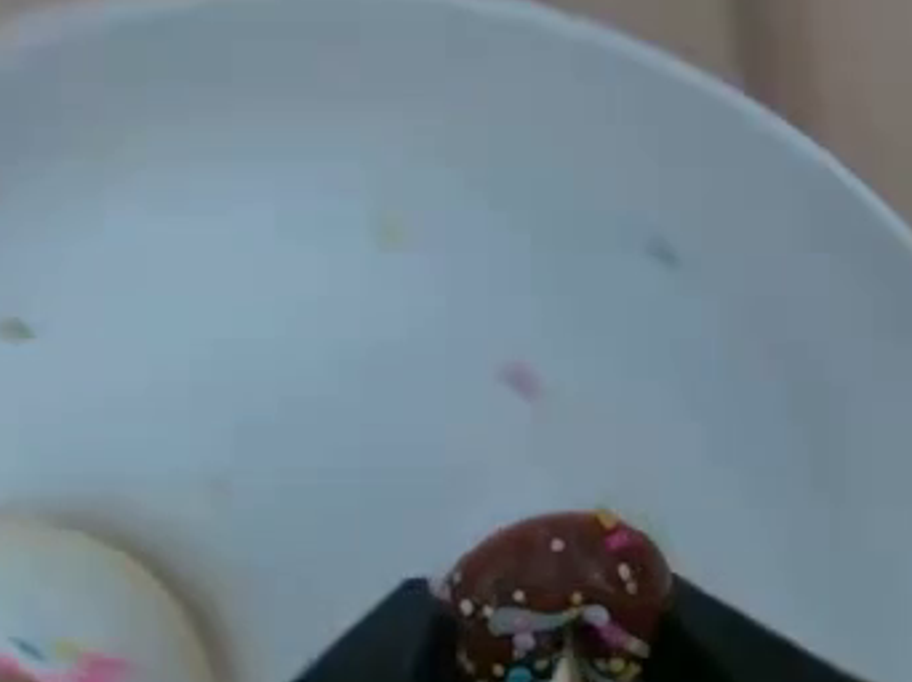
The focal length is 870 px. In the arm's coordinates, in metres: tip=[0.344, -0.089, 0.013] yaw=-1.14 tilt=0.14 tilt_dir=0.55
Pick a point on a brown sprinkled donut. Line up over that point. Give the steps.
Brown sprinkled donut: at (558, 619)
Going straight down, the gripper lands at: (531, 593)
Gap right in the image: about 0.001 m
Gap up in the image: about 0.006 m (measured in the arm's xy plane; from this camera angle, the point appears below the landing spot)
Image right, in the arm's axes = (cos(yaw), sin(yaw)) = (cos(-1.14), sin(-1.14)) = (0.418, -0.909)
Image up, in the arm's axes = (-sin(yaw), cos(yaw)) = (0.909, 0.418)
Move = gap right * image right + gap up * image up = 0.001 * (0.418, -0.909) + 0.006 * (0.909, 0.418) = (0.006, 0.002) m
Target = tip + move = (0.344, -0.089) + (0.006, 0.002) = (0.350, -0.087) m
Length of the move = sqrt(0.006^2 + 0.002^2) = 0.006 m
Lined up before the move (within 0.02 m)? 0.006 < 0.02, so yes
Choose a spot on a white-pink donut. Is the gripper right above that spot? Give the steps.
White-pink donut: at (20, 662)
Going straight down, the gripper lands at: (531, 593)
Gap right in the image: about -0.069 m
Gap up in the image: about -0.012 m
Image right, in the arm's axes = (cos(yaw), sin(yaw)) = (cos(-1.14), sin(-1.14)) = (0.418, -0.909)
Image up, in the arm's axes = (-sin(yaw), cos(yaw)) = (0.909, 0.418)
Move = gap right * image right + gap up * image up = -0.069 * (0.418, -0.909) + (-0.012) * (0.909, 0.418) = (-0.040, 0.058) m
Target = tip + move = (0.344, -0.089) + (-0.040, 0.058) = (0.304, -0.031) m
Length of the move = sqrt((-0.040)^2 + 0.058^2) = 0.070 m
Lined up (within 0.02 m)? 0.070 >= 0.02, so no
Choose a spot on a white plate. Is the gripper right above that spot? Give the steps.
White plate: at (873, 355)
Going straight down, the gripper lands at: (531, 593)
Gap right in the image: about 0.041 m
Gap up in the image: about 0.030 m
Image right, in the arm's axes = (cos(yaw), sin(yaw)) = (cos(-1.14), sin(-1.14)) = (0.418, -0.909)
Image up, in the arm's axes = (-sin(yaw), cos(yaw)) = (0.909, 0.418)
Move = gap right * image right + gap up * image up = 0.041 * (0.418, -0.909) + 0.030 * (0.909, 0.418) = (0.044, -0.025) m
Target = tip + move = (0.344, -0.089) + (0.044, -0.025) = (0.388, -0.114) m
Length of the move = sqrt(0.044^2 + (-0.025)^2) = 0.051 m
Lined up (within 0.02 m)? 0.051 >= 0.02, so no
